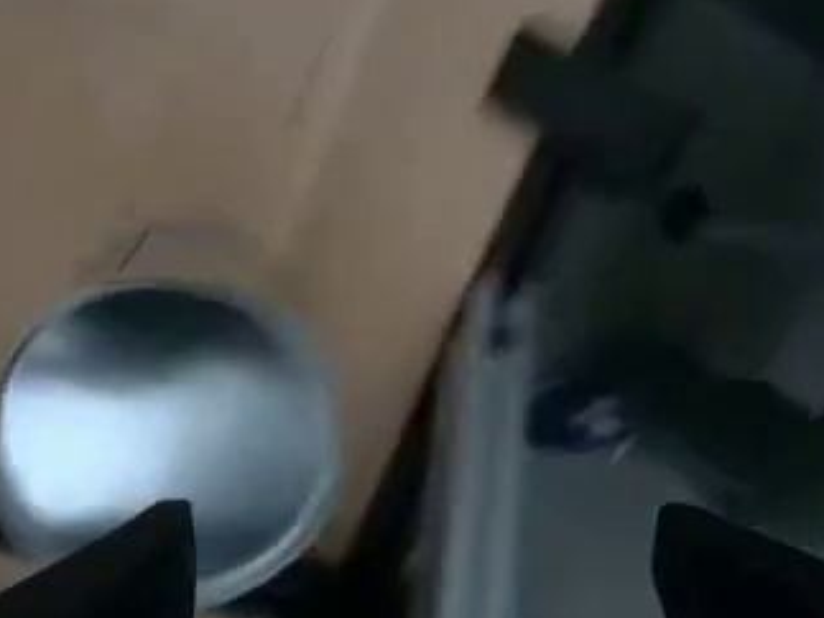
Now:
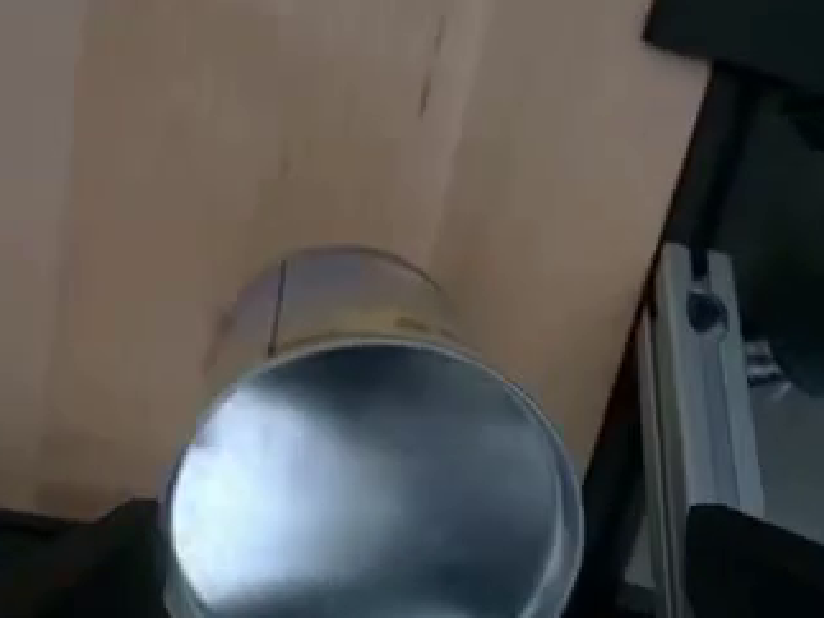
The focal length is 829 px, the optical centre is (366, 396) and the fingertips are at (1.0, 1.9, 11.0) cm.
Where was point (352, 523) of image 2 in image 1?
[154, 451]
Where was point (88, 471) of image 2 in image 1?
out of view
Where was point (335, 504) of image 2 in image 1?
[142, 431]
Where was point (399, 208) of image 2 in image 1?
[259, 200]
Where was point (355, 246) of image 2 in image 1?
[217, 224]
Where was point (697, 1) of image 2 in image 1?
[530, 85]
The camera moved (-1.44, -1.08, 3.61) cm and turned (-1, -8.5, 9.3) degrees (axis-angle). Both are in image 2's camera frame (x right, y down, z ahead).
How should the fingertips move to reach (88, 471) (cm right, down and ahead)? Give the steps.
Same point in image 1: out of view, so can't triangulate
Depth by eye: about 24.7 cm
Right of the camera = (x - centre x) * depth / focal length = (88 - 366) * 24.7 / 829 = -8.3 cm
Down from the camera = (y - centre y) * depth / focal length = (471 - 396) * 24.7 / 829 = 2.2 cm
From the fingertips = (right, down, depth) - fingertips = (-8.3, 2.2, 24.7) - (1.0, 1.9, 11.0) = (-9.3, 0.3, 13.7) cm
Between the fingers? no
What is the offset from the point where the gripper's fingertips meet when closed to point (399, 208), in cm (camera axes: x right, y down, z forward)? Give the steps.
Same point in image 1: (259, 200)
Lens distortion: small
Without the rotation = (259, 200) rotated by (1, 8.5, -9.3) degrees = (351, 197)
Disparity in x = 351 - 399 = -48 px
Pixels from centre = 351 - 366 = -15 px
Depth = (focal length * move right - pixels from centre * move ahead) / disparity = (829 * (-1.44) - (-15) * 3.61) / (-48) = (-1193.76 - (-54.15)) / (-48) = -1139.61 / (-48) = 23.7 cm
Right of the camera = (x - centre x) * depth / focal length = (399 - 366) * 23.7 / 829 = 0.9 cm
Down from the camera = (y - centre y) * depth / focal length = (208 - 396) * 23.7 / 829 = -5.4 cm
From the fingertips = (right, down, depth) - fingertips = (0.9, -5.4, 23.7) - (1.0, 1.9, 11.0) = (-0.1, -7.3, 12.7) cm
Between the fingers? no
